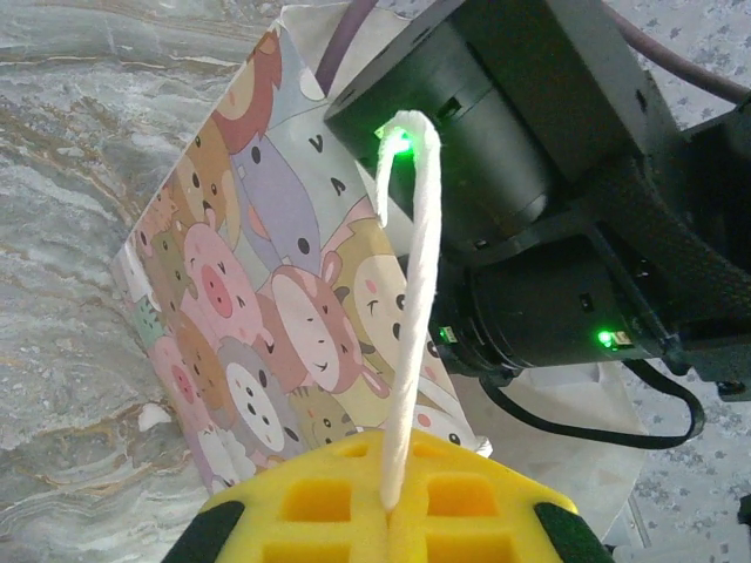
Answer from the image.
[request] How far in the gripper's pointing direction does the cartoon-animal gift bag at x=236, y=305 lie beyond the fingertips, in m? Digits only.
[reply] 0.108
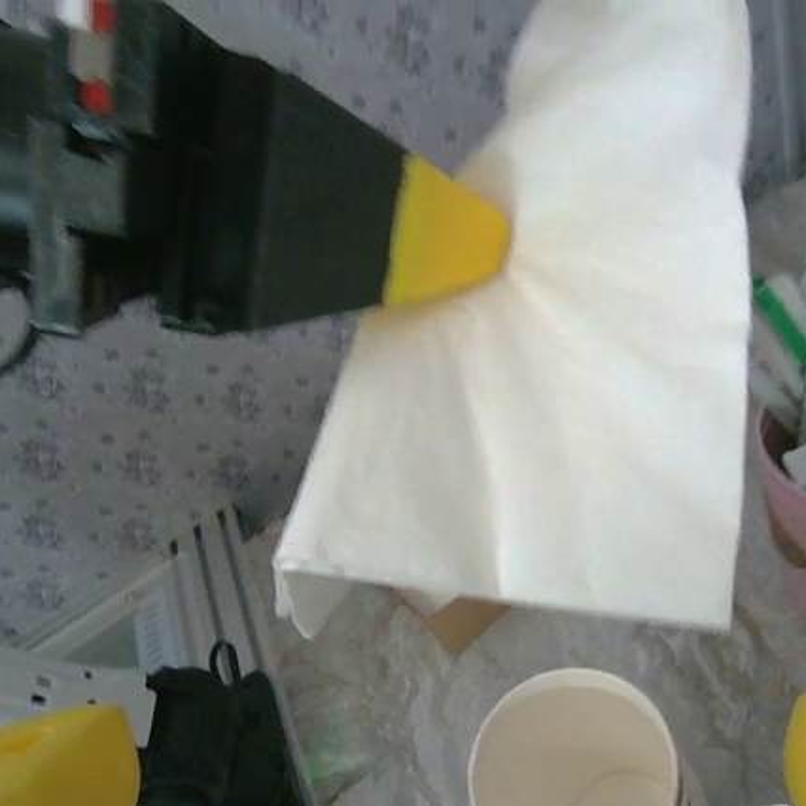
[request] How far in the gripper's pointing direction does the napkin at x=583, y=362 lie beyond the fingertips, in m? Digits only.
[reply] 0.100
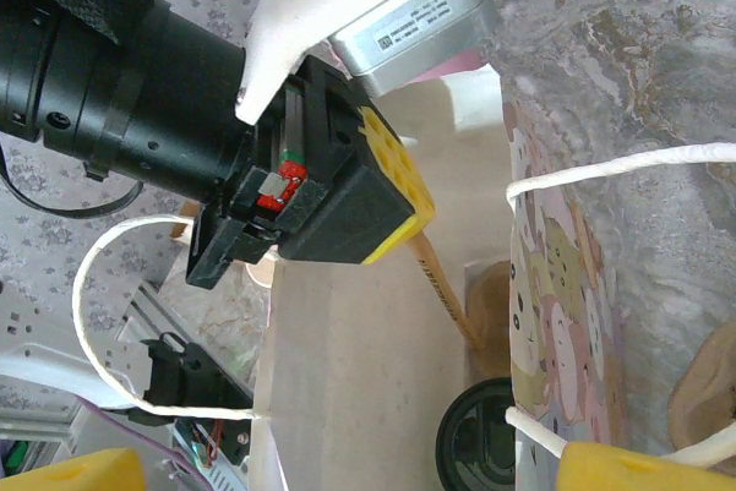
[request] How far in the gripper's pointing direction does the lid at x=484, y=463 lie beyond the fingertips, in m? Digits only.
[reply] 0.135
